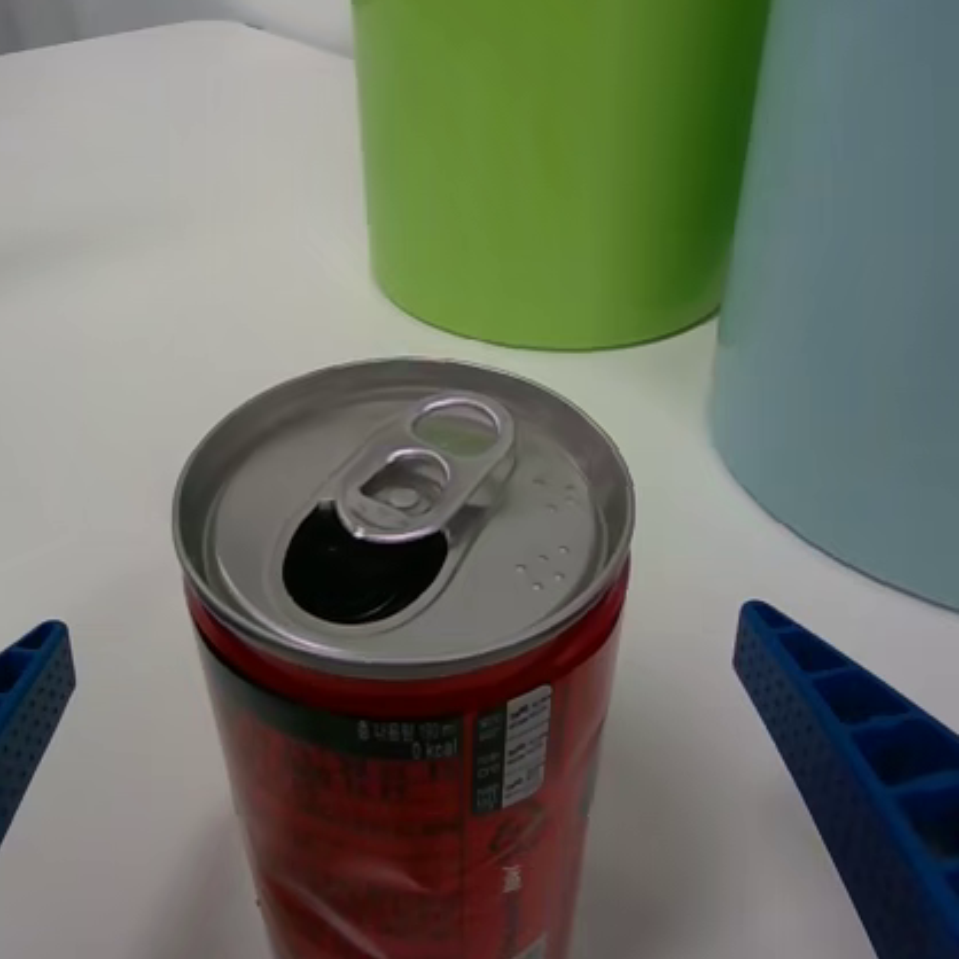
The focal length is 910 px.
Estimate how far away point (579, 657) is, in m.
0.090
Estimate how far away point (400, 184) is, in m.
0.317
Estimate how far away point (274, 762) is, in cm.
9.6
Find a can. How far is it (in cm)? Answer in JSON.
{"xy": [409, 675], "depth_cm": 8.3}
